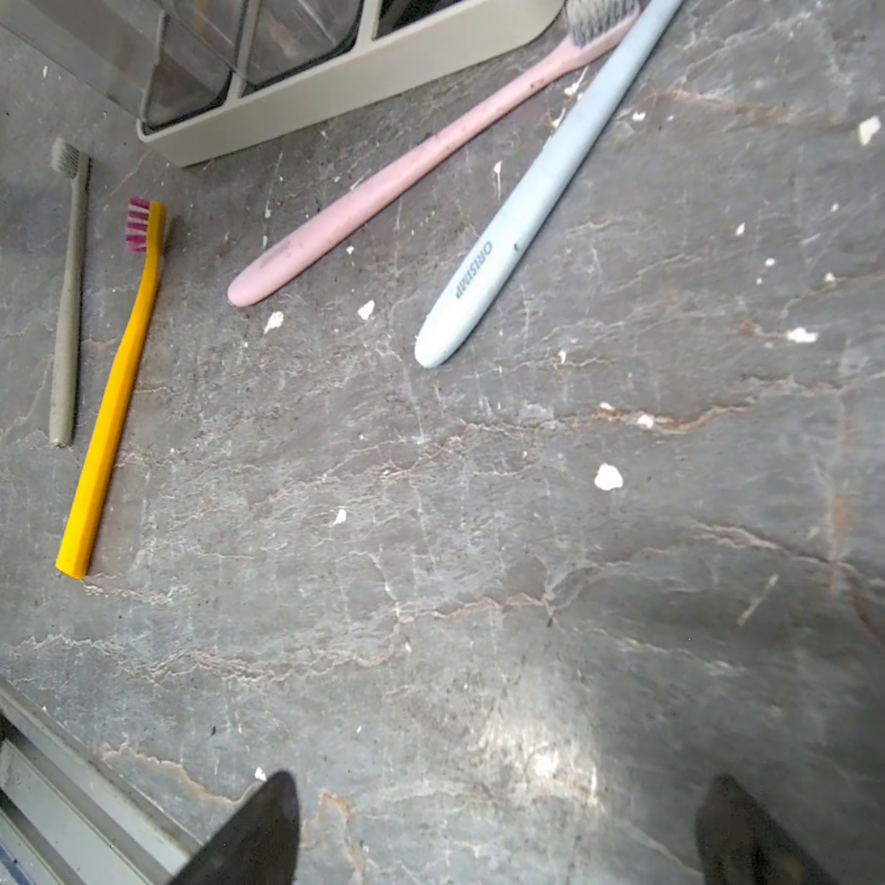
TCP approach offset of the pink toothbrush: 0.164 m.
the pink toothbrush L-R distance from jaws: Left: 0.070 m.
